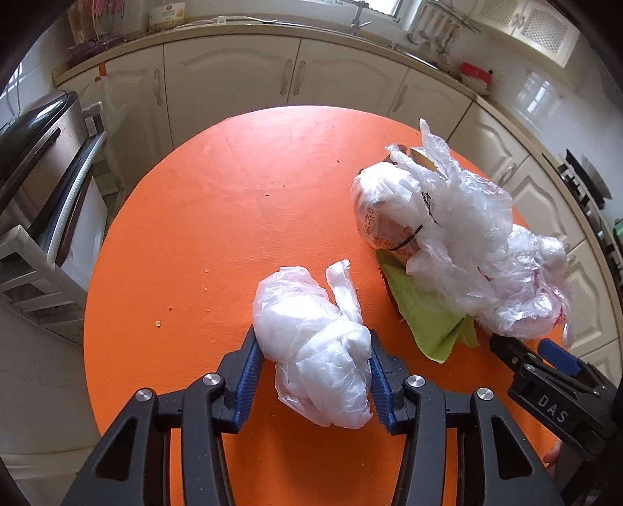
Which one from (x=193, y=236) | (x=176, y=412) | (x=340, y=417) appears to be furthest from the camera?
(x=193, y=236)

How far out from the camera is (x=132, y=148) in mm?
745

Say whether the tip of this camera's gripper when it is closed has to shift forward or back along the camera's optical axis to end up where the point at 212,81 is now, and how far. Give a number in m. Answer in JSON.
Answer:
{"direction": "forward", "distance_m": 0.490}

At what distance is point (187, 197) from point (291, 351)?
153 mm

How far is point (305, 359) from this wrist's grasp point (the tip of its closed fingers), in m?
0.04

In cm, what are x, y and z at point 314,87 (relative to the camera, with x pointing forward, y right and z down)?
(73.3, 1.0, -66.4)

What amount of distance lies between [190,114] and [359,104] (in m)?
0.65

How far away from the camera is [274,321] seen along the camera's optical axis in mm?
98

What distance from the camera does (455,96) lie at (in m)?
0.79

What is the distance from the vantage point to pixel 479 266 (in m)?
0.13

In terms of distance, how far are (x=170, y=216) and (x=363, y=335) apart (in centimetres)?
16.0

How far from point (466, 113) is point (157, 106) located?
52.16 inches

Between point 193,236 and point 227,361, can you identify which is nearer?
point 227,361

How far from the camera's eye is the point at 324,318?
98 millimetres

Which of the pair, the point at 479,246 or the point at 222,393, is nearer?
the point at 222,393

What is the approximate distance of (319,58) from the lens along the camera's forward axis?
61.7 cm

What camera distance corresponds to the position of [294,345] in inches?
3.67

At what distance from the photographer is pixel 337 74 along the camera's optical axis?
0.68m

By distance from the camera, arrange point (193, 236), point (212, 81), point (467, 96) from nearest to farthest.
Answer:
point (193, 236) < point (212, 81) < point (467, 96)

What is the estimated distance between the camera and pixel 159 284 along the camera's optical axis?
142 mm

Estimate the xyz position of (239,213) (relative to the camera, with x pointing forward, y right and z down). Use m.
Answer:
(0.179, -0.054, -0.043)

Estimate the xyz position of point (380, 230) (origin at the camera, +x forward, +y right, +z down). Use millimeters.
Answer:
(116, 33, -19)

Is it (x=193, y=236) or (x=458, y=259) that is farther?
(x=193, y=236)

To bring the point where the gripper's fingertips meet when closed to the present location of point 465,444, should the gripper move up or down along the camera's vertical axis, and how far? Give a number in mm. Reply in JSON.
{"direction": "down", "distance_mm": 22}

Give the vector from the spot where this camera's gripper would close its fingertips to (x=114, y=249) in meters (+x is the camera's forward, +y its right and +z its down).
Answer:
(0.012, -0.146, -0.050)

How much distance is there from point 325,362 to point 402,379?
1.10 inches

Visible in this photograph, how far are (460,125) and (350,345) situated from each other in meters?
1.31
